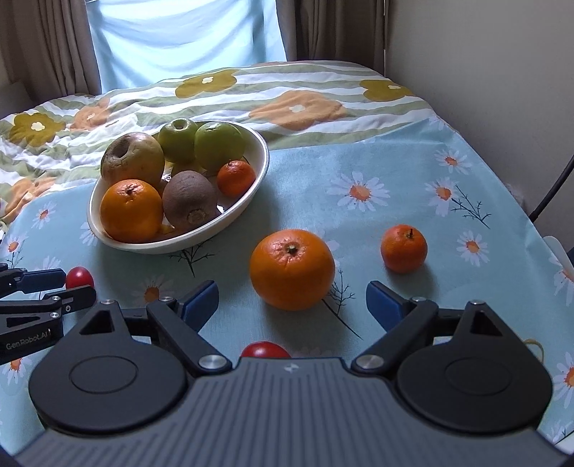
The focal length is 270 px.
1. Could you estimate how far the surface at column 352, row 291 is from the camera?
About 191 mm
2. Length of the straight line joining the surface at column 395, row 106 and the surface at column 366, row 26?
About 738 mm
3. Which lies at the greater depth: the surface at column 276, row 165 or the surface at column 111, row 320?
The surface at column 276, row 165
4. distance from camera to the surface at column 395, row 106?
About 742 mm
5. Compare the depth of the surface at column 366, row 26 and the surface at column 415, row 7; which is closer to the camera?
The surface at column 415, row 7
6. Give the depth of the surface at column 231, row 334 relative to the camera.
About 172 mm
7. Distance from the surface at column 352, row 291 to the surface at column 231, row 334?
About 93 mm
